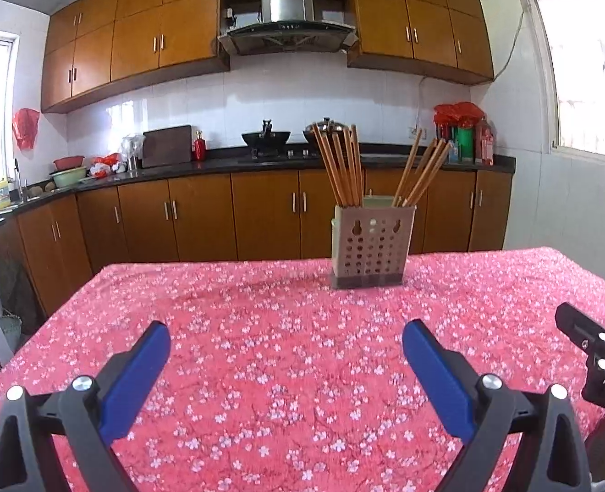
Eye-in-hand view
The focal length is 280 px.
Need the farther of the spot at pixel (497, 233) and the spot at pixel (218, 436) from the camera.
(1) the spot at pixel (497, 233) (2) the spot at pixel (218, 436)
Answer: 1
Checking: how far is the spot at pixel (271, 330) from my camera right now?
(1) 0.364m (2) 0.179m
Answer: 1
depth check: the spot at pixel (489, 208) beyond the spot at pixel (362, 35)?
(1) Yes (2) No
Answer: 1
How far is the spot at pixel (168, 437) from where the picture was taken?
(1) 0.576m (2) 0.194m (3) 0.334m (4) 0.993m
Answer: 2
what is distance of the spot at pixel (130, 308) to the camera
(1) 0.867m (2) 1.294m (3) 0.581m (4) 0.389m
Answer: 4
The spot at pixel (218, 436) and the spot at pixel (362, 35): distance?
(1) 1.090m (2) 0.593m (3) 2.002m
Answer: 3
